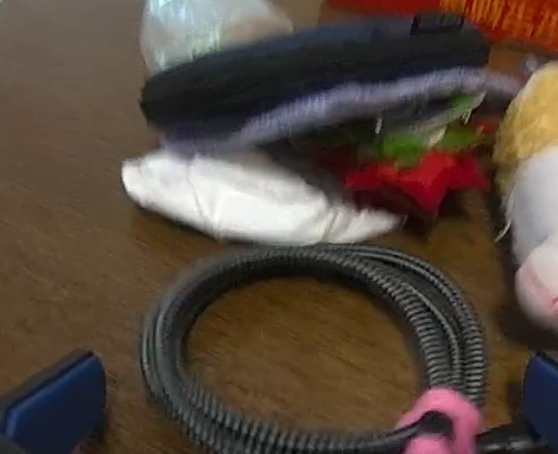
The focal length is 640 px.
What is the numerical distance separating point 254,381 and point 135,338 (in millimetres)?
38

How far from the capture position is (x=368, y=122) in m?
0.20

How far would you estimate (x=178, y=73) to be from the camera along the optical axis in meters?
0.22

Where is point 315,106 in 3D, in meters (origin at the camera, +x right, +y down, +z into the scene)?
(0.011, -0.035, 0.188)

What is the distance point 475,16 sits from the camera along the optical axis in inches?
15.45

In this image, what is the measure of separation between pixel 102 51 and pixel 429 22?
199mm

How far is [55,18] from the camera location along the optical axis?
39.9 centimetres

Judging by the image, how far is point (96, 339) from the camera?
180mm

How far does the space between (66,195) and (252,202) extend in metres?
0.08

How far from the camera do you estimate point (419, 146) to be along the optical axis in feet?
0.68

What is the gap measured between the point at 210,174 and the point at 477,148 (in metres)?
0.09

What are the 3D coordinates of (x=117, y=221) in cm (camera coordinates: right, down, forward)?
(-5.7, -0.2, 22.4)

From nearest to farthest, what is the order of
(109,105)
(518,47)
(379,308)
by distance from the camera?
(379,308) < (109,105) < (518,47)

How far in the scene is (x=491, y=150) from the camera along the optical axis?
222 millimetres

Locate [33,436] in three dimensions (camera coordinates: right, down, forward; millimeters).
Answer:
(-42, 36, 101)

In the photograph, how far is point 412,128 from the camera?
20.7 centimetres

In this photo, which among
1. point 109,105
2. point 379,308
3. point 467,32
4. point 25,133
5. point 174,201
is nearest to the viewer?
point 379,308

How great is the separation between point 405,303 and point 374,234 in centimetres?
5.1

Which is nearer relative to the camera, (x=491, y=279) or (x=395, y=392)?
(x=395, y=392)

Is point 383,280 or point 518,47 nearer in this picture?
point 383,280

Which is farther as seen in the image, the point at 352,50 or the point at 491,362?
the point at 352,50

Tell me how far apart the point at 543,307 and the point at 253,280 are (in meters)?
0.09

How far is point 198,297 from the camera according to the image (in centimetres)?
18.3
